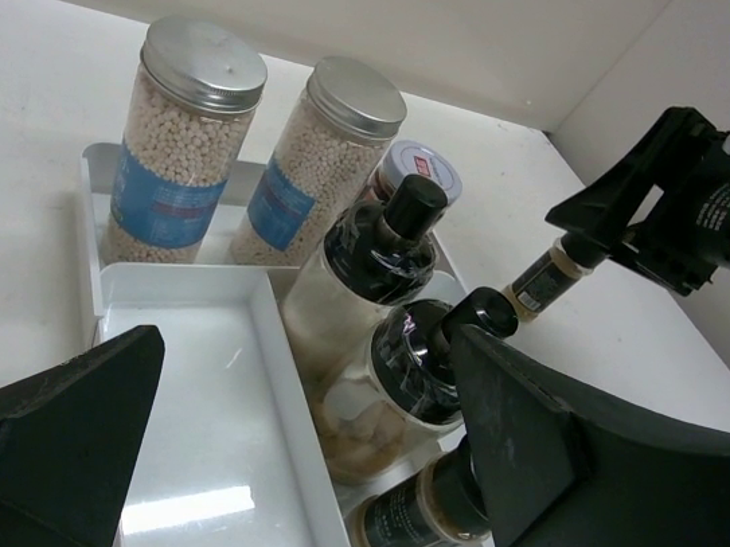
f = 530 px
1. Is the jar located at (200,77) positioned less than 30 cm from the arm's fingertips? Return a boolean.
true
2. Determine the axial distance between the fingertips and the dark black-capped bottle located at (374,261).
approx. 9.1 cm
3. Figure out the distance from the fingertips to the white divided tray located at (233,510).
approx. 16.2 cm
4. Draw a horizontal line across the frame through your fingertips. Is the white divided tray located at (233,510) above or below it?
below
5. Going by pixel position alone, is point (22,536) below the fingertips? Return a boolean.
true
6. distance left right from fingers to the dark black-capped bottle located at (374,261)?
right: 3.1 cm
